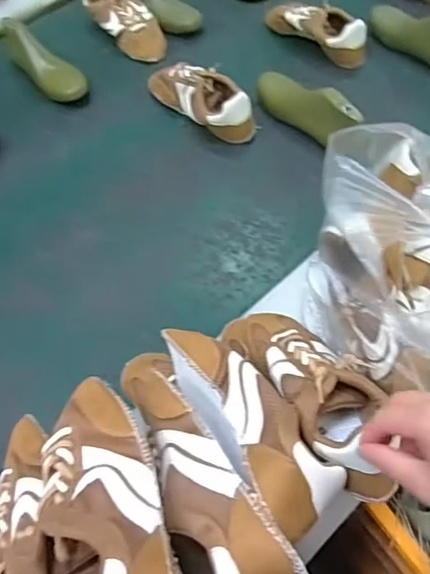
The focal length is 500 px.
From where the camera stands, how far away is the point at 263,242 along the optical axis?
0.753 metres

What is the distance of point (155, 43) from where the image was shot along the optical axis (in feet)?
3.343

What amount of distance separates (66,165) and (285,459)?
0.685 metres

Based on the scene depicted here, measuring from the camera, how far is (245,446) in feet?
1.374

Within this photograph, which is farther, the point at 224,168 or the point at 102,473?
the point at 224,168

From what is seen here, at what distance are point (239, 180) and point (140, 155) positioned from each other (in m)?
0.188

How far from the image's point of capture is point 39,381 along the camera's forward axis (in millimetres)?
645

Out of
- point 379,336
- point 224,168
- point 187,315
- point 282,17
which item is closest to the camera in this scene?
point 379,336

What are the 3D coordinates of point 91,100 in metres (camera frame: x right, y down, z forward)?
(-0.233, -0.351, 0.970)

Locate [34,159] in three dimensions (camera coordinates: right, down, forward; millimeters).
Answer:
(-316, -222, 897)

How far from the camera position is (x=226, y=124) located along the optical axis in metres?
0.830

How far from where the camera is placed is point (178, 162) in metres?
0.870

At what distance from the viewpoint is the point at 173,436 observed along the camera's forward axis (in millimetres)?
425

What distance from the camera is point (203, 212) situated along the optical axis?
2.638 feet

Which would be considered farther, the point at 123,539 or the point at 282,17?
the point at 282,17

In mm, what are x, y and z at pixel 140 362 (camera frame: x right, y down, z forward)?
(-86, 88, 581)

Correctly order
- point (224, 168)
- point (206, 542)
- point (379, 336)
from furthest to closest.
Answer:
point (224, 168), point (379, 336), point (206, 542)

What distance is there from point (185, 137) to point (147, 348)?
0.409m

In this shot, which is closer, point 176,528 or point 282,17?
point 176,528

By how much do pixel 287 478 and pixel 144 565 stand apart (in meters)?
0.124

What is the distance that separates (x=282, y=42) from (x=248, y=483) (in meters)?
0.904

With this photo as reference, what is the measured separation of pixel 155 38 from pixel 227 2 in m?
0.216

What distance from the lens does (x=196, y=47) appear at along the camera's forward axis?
3.358ft
